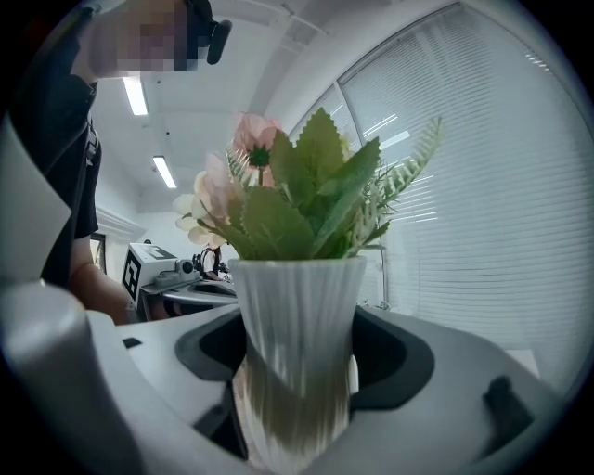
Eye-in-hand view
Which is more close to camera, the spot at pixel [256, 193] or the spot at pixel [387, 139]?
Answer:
the spot at pixel [256, 193]
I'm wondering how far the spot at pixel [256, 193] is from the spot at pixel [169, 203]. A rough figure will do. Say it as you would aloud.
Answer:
four hundred forty-nine centimetres
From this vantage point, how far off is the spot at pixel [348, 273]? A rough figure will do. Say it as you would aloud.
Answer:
six centimetres
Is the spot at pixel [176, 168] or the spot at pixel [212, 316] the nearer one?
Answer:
the spot at pixel [212, 316]
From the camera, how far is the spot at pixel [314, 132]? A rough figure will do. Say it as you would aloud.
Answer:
six centimetres
